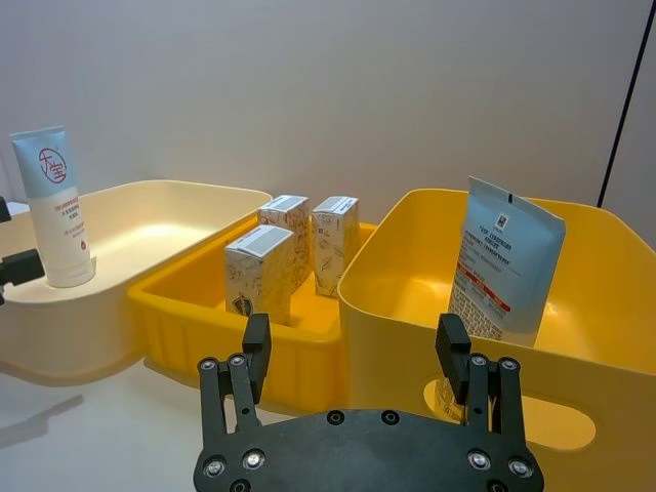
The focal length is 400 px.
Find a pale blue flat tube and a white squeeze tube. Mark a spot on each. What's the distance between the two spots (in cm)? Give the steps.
Pale blue flat tube: at (504, 261), depth ≈ 20.6 cm
White squeeze tube: at (51, 205), depth ≈ 42.3 cm
Offset across the image ≈ 38.8 cm
Depth offset = 42.3 - 20.6 = 21.7 cm
Distance = sqrt(offset across the image^2 + depth offset^2) = sqrt(38.8^2 + 21.7^2) = 44.5 cm
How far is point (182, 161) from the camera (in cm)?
61.5
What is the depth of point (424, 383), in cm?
21.3
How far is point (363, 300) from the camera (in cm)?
30.5
